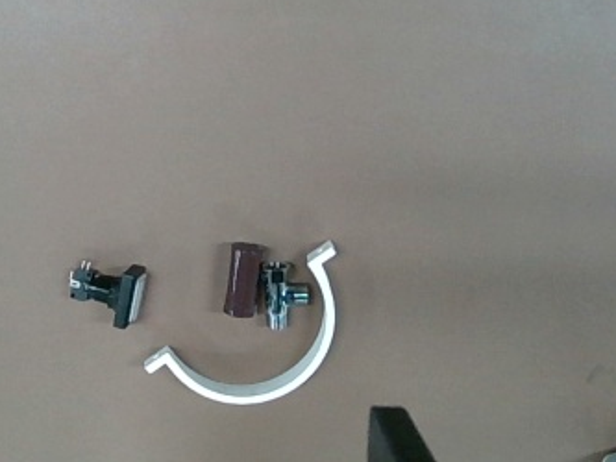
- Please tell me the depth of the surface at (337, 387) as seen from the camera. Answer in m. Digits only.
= 0.680
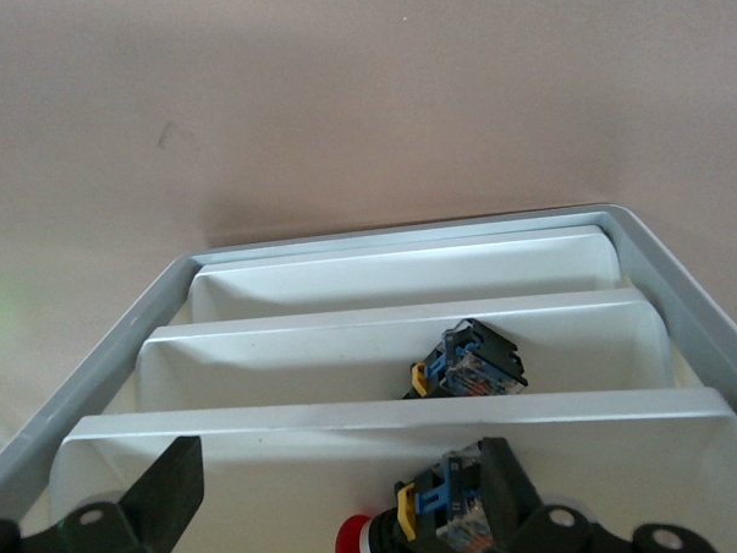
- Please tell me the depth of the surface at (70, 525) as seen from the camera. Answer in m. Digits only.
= 0.103
